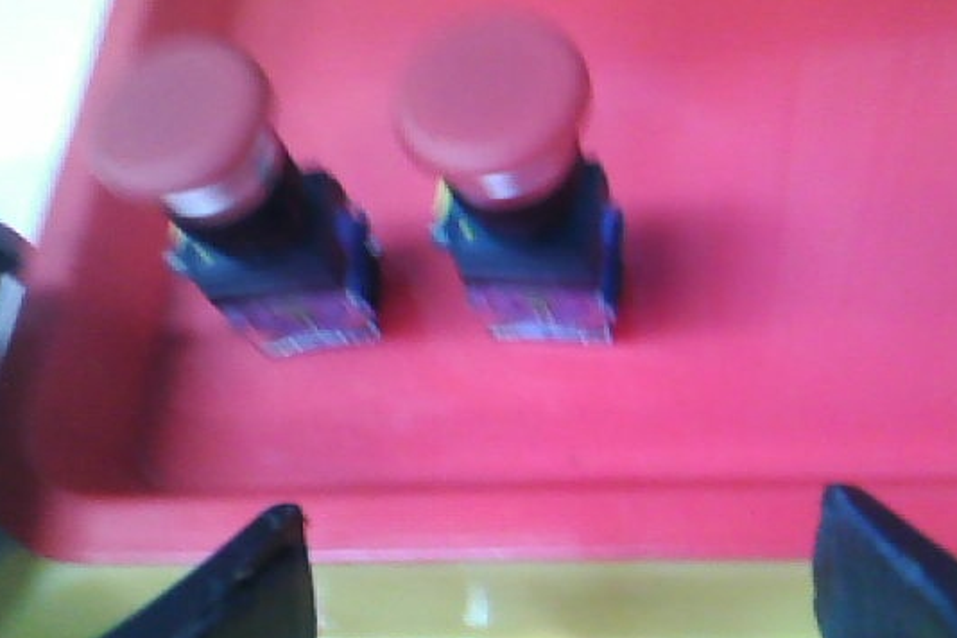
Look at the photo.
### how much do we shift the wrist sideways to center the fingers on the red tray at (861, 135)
For the red tray at (861, 135): 8.2 centimeters to the right.

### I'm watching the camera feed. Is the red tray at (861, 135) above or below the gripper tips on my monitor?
The red tray at (861, 135) appears above the gripper tips in the frame.

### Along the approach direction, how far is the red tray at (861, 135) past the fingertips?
Approx. 15.6 centimeters.

